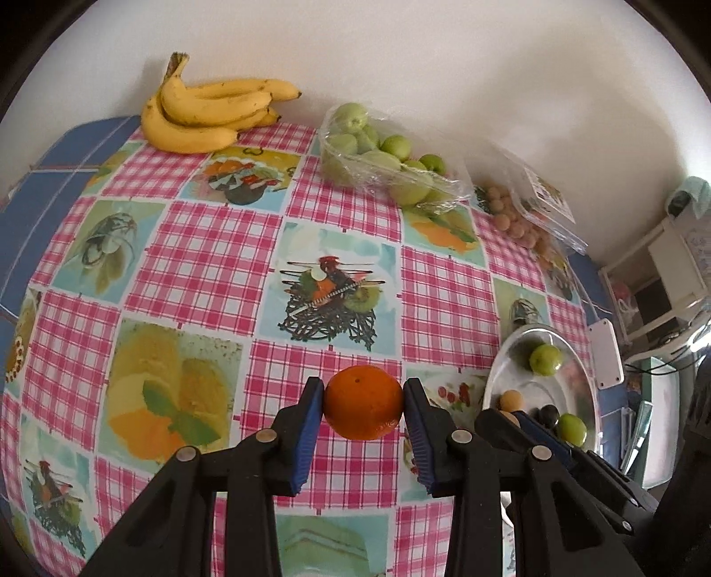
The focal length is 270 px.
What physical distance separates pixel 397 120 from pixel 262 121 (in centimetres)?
19.1

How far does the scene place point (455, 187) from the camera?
0.275 meters

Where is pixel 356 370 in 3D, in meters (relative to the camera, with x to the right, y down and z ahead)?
(-0.002, 0.025, 0.116)

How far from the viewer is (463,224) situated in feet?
1.119

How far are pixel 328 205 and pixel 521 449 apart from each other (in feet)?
0.880

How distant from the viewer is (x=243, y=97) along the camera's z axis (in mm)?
224

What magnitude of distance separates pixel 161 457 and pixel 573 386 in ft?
1.476

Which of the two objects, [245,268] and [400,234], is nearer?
[245,268]

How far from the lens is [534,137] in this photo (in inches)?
12.22

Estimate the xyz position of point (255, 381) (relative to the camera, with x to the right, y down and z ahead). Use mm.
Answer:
(-76, 51, 185)

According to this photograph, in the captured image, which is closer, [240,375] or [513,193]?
[240,375]

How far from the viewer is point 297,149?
0.304 m

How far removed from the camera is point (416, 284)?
10.43 inches

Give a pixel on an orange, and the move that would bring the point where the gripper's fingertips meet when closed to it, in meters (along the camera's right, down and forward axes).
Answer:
(363, 402), offset (0.001, 0.002, -0.024)

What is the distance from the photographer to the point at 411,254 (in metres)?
0.279

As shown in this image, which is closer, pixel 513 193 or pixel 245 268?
pixel 245 268

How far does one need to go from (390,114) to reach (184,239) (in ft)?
1.061

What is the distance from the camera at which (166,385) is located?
0.522ft
